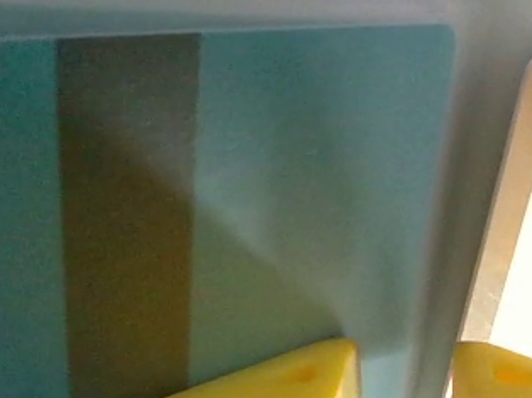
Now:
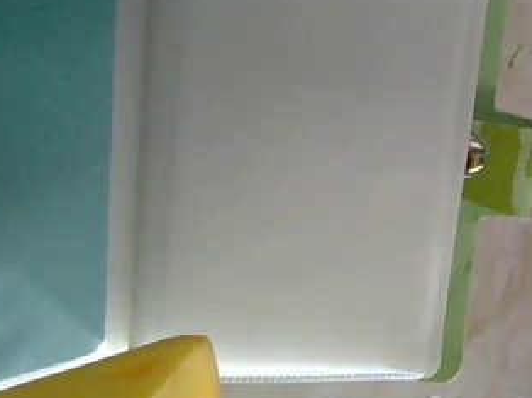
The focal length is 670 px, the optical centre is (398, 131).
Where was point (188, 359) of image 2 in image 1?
on the gripper
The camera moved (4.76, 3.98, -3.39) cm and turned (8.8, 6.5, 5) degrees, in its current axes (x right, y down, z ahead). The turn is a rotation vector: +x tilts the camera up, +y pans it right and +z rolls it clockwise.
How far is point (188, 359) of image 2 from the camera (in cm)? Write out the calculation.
In image 1: it moves with the camera, so can't triangulate
Depth by eye ≈ 8.3 cm
